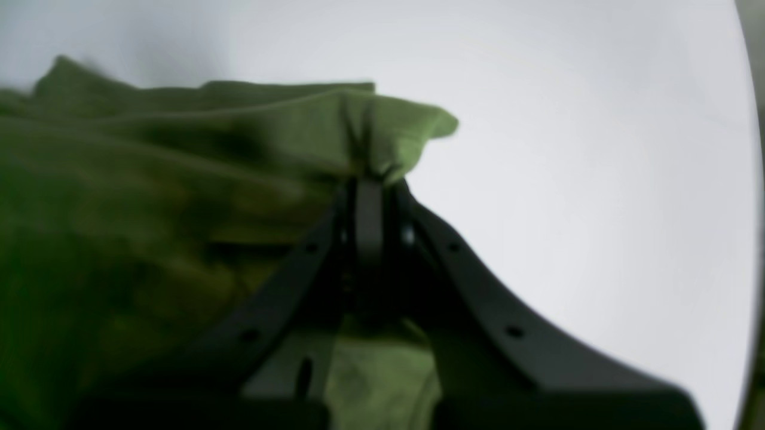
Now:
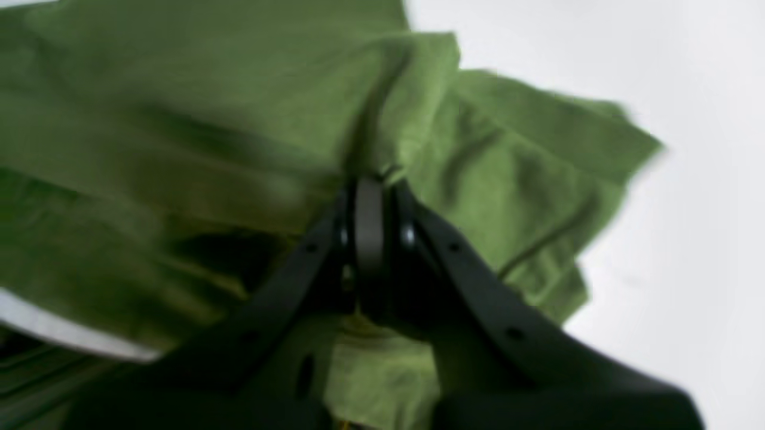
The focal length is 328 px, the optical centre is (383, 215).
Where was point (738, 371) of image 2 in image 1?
out of view
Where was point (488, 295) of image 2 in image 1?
on the gripper
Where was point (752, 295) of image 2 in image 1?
out of view
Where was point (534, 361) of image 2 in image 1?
on the gripper
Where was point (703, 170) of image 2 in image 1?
out of view
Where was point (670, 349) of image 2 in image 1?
out of view
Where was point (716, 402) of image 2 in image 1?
out of view
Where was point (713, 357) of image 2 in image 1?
out of view
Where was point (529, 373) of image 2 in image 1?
on the gripper
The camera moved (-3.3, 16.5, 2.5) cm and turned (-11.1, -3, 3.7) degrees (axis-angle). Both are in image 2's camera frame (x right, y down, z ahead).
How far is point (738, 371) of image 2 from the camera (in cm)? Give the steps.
In image 1: out of view, so can't triangulate
Depth: about 20.2 cm
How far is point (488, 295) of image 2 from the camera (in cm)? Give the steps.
In image 1: it moves with the camera, so can't triangulate
Depth: about 6.6 cm
